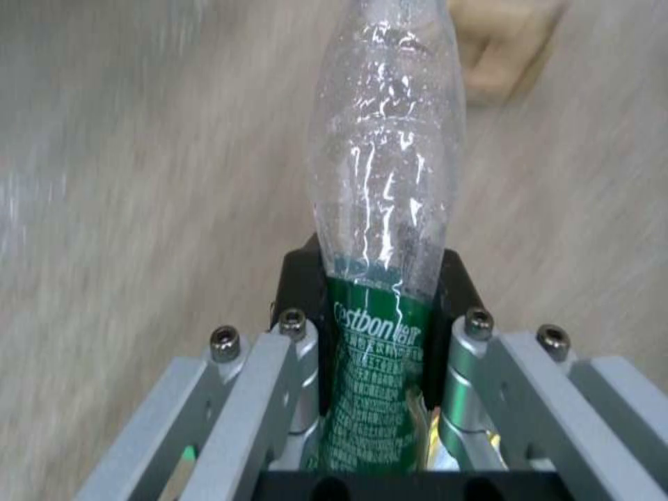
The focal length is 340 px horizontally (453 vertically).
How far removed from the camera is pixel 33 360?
28.2 centimetres

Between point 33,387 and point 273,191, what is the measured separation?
0.234 m

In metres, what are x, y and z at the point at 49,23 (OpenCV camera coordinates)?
(-0.295, -0.177, 0.349)

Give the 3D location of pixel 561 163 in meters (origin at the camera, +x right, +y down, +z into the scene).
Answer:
(0.245, -0.071, 0.366)

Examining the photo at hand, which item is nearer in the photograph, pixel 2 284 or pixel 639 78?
pixel 2 284

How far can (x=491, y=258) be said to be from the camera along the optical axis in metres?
0.335

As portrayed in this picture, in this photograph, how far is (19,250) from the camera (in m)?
0.299

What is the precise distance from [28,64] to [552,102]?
0.554m

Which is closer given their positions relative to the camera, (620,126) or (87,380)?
(87,380)

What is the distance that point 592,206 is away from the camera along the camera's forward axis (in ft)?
1.175

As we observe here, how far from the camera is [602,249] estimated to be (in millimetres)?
349

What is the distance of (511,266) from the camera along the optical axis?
13.20 inches

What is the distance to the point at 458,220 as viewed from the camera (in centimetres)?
34.1

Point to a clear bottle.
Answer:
(383, 209)

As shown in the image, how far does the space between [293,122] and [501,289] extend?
9.48 inches

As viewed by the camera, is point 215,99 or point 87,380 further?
point 215,99

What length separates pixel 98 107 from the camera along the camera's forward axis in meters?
0.334

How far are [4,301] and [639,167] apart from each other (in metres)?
0.634
